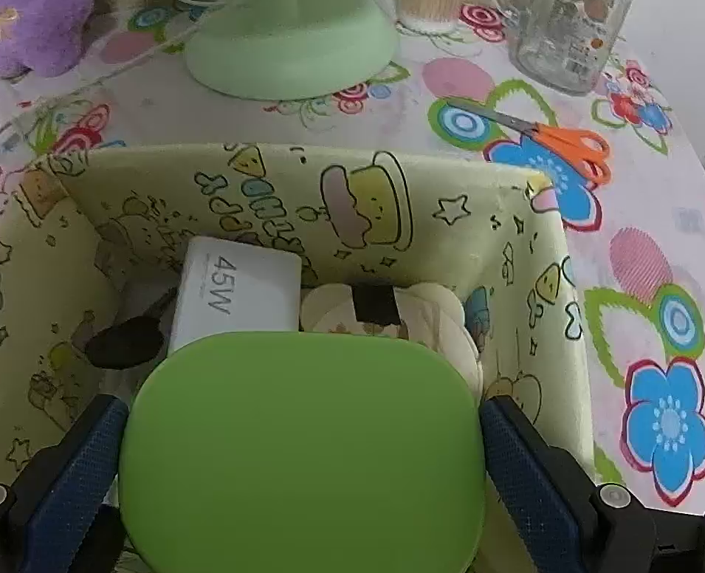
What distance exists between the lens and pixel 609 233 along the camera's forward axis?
25.7cm

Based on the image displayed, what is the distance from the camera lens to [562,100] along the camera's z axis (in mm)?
317

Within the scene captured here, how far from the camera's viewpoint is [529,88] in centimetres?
32.0

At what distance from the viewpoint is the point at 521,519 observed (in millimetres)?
87

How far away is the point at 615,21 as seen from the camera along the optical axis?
0.251 metres

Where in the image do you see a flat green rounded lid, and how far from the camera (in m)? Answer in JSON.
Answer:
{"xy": [300, 479], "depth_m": 0.098}

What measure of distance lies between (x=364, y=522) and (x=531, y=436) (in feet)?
0.141

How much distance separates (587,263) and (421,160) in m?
0.156

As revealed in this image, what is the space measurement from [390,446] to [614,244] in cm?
22.5

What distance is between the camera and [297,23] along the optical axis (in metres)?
0.306

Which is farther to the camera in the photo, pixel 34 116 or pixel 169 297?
pixel 34 116

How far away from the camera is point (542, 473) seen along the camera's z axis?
0.272 feet

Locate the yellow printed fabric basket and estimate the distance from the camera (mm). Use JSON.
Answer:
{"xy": [455, 198], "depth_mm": 154}

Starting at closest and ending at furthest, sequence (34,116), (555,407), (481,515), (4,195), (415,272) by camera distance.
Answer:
1. (481,515)
2. (555,407)
3. (415,272)
4. (4,195)
5. (34,116)

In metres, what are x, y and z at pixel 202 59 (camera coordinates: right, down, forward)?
(-0.112, -0.175, 0.305)

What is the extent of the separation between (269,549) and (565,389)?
8.8 cm

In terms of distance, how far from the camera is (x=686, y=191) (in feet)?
0.925

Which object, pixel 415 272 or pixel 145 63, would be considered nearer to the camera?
pixel 415 272

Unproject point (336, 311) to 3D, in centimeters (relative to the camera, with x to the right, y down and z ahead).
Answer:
(-0.6, 1.0, 18.1)
